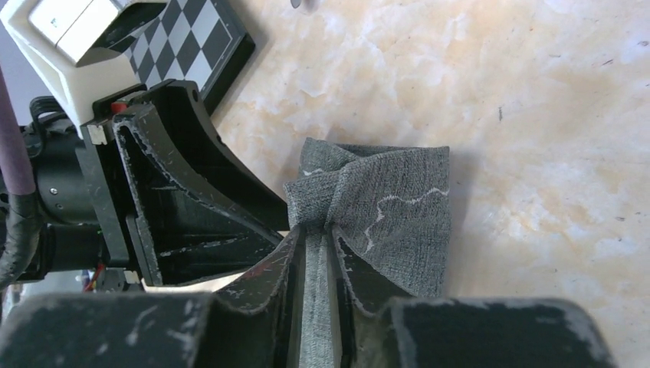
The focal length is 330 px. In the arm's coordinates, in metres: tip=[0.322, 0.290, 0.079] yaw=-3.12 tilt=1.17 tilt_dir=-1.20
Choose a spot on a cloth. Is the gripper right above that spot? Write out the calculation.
Cloth: pixel (366, 188)
Going straight down, the gripper lands at: (323, 232)
Error right in the picture: about 0.016 m
Error up in the picture: about 0.021 m
Picture right, in the arm's axes = (cos(yaw), sin(yaw)) = (cos(-3.12), sin(-3.12)) = (-1.000, -0.022)
Picture up, in the arm's axes = (-sin(yaw), cos(yaw)) = (0.022, -1.000)
Move = error right * picture right + error up * picture up = 0.016 * (-1.000, -0.022) + 0.021 * (0.022, -1.000) = (-0.016, -0.021) m
Goal = tip + move = (0.322, 0.290) + (-0.016, -0.021) = (0.306, 0.269) m
Length of the move = sqrt((-0.016)^2 + (-0.021)^2) = 0.026 m
Lined up (within 0.02 m)? 0.026 >= 0.02, so no
